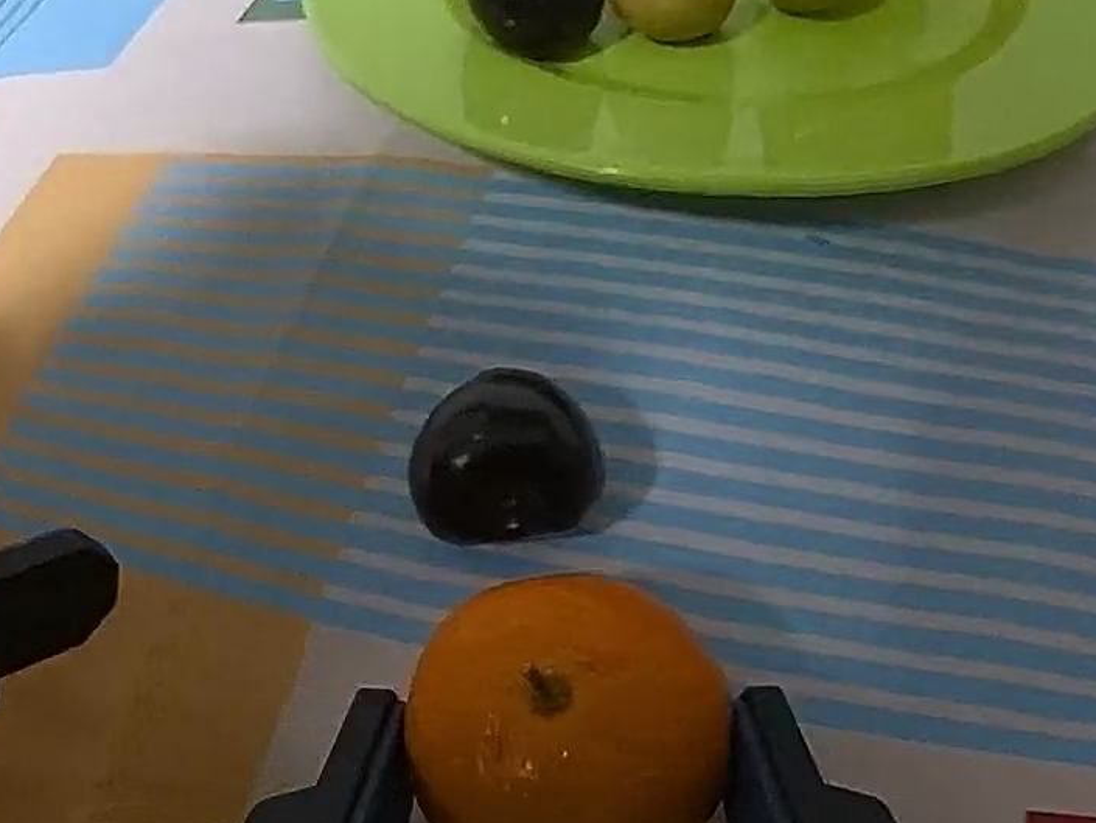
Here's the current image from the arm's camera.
(1) depth check: moving the green plate seen at (x=1053, y=72) to the orange seen at (x=566, y=733), does it go closer to the camera or farther from it?
Solution: closer
(2) Taking the green plate seen at (x=1053, y=72) as the reference point, is the orange seen at (x=566, y=733) to the right or to the left in the picture?
Solution: left
(3) To put the orange seen at (x=566, y=733) at the loose dark plum, which way in the frame must it move? Answer with up or down.
Solution: up
(4) The loose dark plum is the target. Which way does the green plate seen at (x=1053, y=72) have to move in the image to reach it, right or left?
Solution: left
(5) Does the loose dark plum measure narrower than 0.01m? True or false?
Solution: False.
